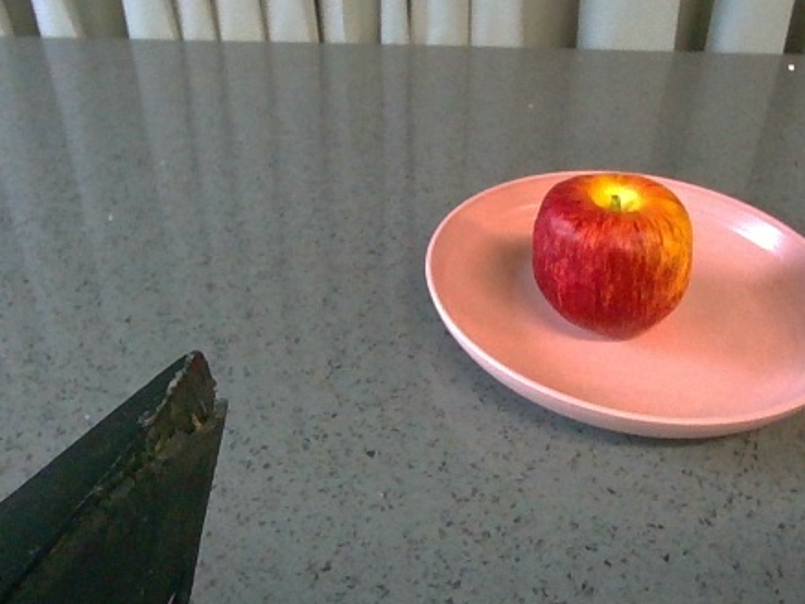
- How wide is the apple, for grasping purposes, in centimetres? Number only.
= 6.8
- Any idea how far the table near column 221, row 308 is from the plate near column 756, row 326, in centimetres? Number only.
= 25.4
- Given the apple and the table, return the one closer to the camera.
= apple
